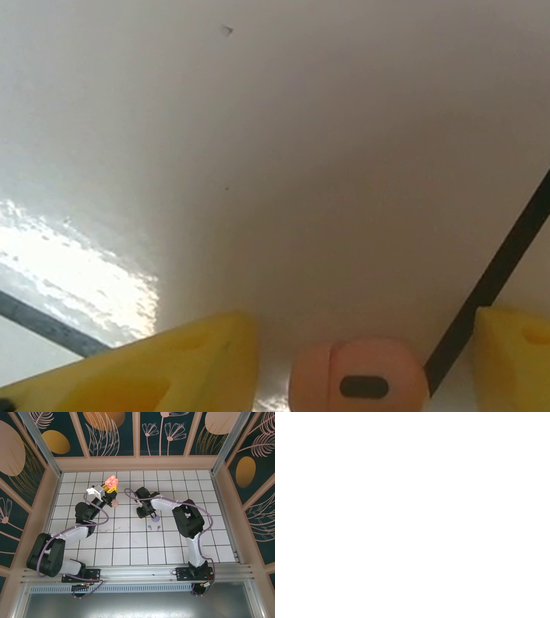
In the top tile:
Prompt: I need the offset from my fingertips to the earbud at (359, 393) along my own left/right, up/down and forward/back axes. I need it in m.
Response: Left by 0.001 meters / down by 0.001 meters / back by 0.009 meters.

